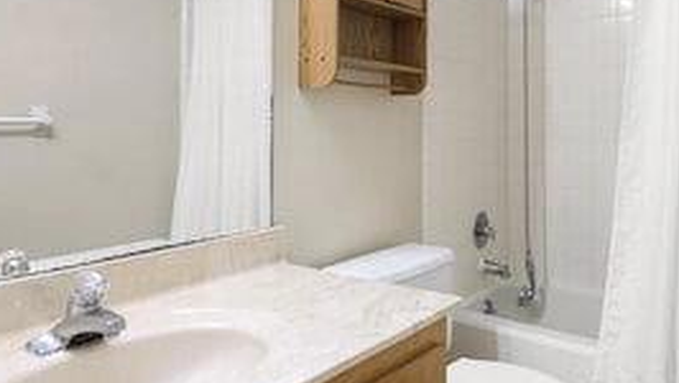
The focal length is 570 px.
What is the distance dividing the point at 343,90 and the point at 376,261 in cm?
53

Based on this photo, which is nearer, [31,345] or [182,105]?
[31,345]

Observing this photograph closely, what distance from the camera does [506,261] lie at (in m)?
2.63

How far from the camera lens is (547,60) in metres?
2.49

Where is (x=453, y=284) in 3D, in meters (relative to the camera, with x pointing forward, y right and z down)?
(2.05, 0.42, 0.32)

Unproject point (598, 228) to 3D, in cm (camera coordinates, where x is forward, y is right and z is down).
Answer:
(241, 113, 15)

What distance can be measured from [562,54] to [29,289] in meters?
2.22

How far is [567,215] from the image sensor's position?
8.19 feet

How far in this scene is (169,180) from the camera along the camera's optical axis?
1294 millimetres

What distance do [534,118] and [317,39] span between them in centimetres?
142

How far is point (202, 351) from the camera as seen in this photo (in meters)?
1.10

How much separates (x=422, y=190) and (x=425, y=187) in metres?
0.02

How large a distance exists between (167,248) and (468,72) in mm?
1500

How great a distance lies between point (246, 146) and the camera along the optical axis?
147 centimetres

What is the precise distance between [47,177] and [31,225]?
0.09m

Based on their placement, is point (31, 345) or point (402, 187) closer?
point (31, 345)

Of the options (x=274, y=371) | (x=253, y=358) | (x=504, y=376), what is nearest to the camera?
(x=274, y=371)

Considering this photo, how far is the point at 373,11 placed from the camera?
1.74m

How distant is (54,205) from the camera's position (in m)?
1.13

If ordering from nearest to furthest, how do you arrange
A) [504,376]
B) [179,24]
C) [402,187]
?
[179,24]
[504,376]
[402,187]

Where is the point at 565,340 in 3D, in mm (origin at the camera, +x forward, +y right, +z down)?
(1821, 731, 464)

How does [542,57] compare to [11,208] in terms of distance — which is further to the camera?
[542,57]

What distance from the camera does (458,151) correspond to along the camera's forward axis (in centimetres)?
226
